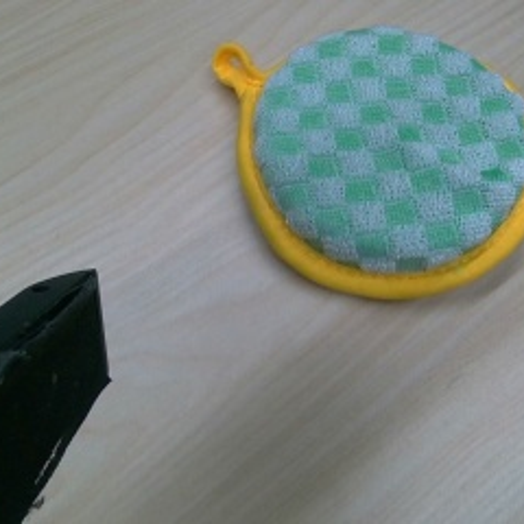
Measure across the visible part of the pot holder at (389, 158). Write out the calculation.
Real size ~ 11.2 cm
Opposite edges: (369, 30), (401, 299)
Size in pixels = sqrt((401 - 369)**2 + (299 - 30)**2) = 271 px
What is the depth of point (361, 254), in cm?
16.9
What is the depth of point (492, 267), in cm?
17.6
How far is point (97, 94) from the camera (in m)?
0.22
